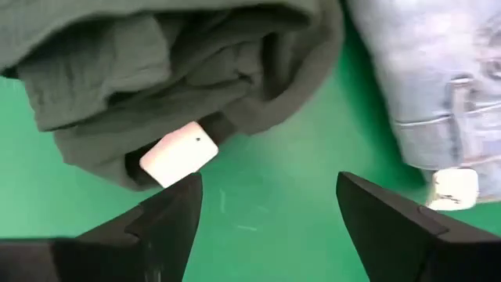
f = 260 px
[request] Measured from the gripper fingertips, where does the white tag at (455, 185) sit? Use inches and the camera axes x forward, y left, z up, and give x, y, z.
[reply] 3.4, -5.7, -0.6
